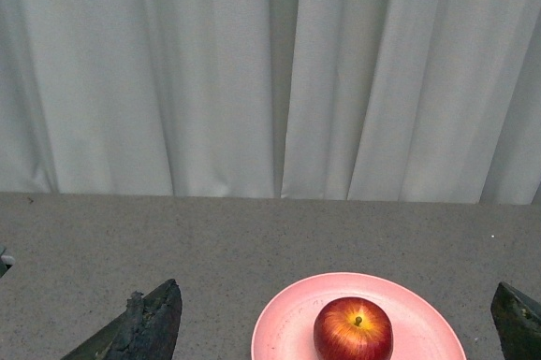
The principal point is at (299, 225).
Question: What are the camera-frame x, y, z coordinates of the apple, in cm? The axes are x right, y forward, z up.
Answer: [5.1, 35.4, -10.3]

